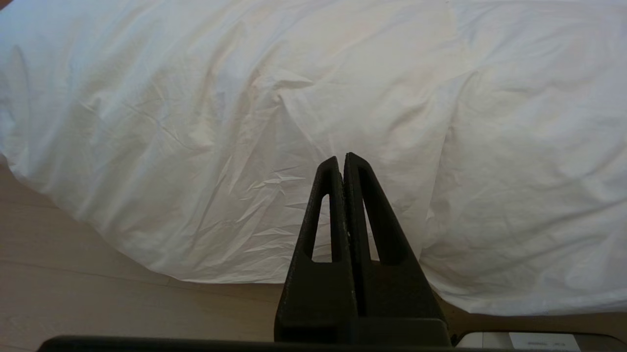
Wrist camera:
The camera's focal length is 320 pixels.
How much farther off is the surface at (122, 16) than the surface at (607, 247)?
It's 100 mm deeper.
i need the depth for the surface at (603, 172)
The depth is 389 mm.
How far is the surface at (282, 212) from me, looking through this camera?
Somewhere near 498 mm.
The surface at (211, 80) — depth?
The camera is 469 mm from the surface at (211, 80).
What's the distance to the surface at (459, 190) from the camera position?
Depth: 425 mm.
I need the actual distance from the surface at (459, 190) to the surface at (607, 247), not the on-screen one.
It comes to 194 mm.
